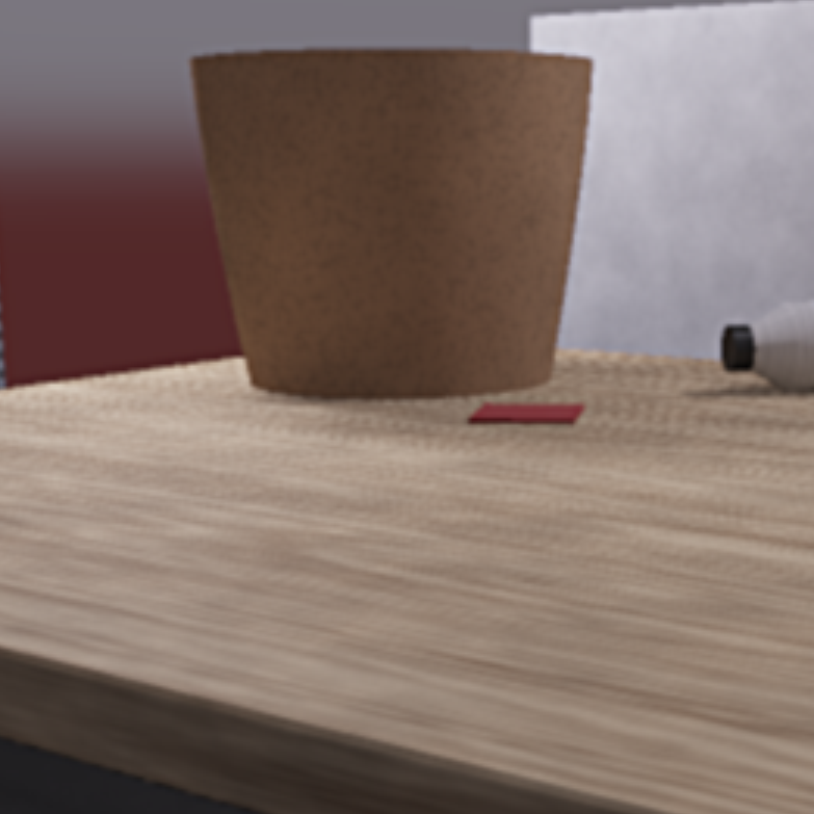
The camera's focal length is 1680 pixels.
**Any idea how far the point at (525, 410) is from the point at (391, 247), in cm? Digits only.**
13.0

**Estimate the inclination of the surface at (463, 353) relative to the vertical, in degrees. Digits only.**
10

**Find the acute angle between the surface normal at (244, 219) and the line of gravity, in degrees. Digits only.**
81

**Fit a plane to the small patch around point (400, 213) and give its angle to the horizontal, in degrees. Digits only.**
82

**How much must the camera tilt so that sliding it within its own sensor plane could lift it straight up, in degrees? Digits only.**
8

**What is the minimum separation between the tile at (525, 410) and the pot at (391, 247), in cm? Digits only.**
4.8

